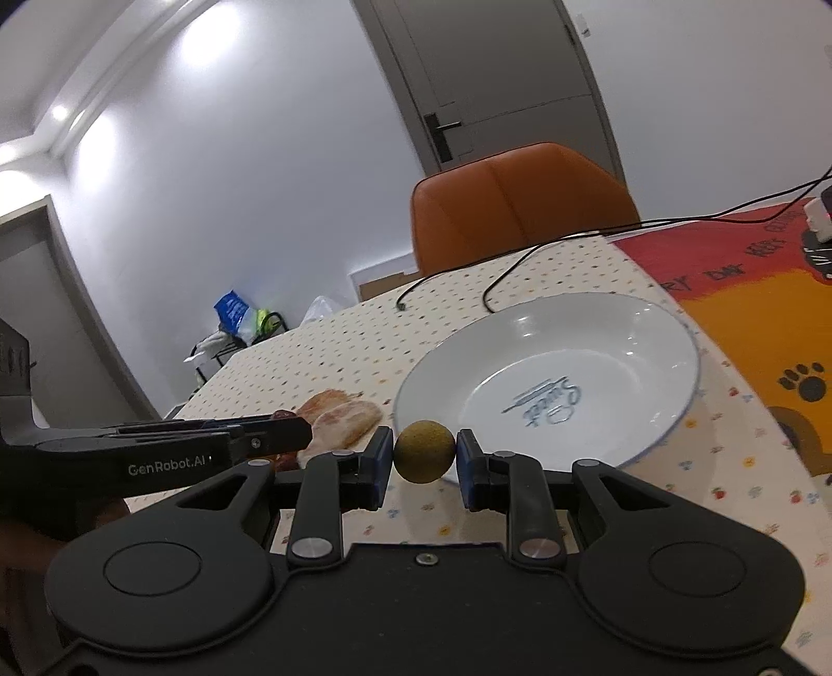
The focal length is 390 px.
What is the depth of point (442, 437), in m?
0.128
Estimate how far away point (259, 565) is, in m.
0.048
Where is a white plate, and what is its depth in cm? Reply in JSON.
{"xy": [564, 378], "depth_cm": 27.8}
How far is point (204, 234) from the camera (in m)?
1.854
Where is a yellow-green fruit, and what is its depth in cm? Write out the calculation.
Pixel: (426, 449)
Opposite edges: (397, 439), (450, 465)
Span in pixels = √((450 - 397)² + (465 - 439)²) = 59 px
True span ≈ 2.0 cm
Distance = focal length × true span / span in pixels = 390 × 2.0 / 59 = 13.2 cm
